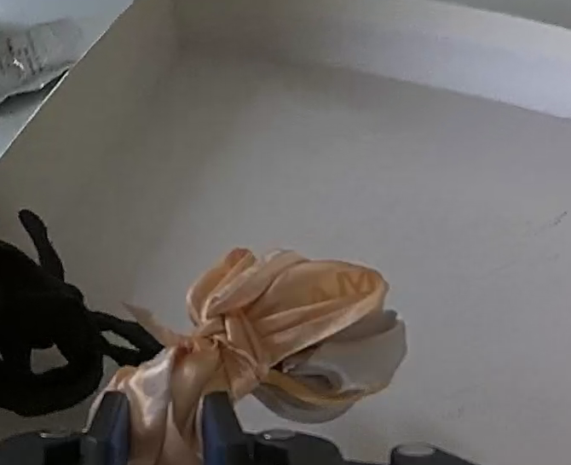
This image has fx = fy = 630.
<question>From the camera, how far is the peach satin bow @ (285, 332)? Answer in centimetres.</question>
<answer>~15.5 cm.</answer>
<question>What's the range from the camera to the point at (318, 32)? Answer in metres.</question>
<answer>~0.325 m.</answer>
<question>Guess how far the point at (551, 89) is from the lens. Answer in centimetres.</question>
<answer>~30.0 cm.</answer>
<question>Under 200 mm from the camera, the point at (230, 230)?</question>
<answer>No.</answer>
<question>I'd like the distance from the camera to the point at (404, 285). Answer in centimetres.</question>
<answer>~24.8 cm.</answer>
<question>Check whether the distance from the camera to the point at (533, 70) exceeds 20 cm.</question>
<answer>Yes.</answer>
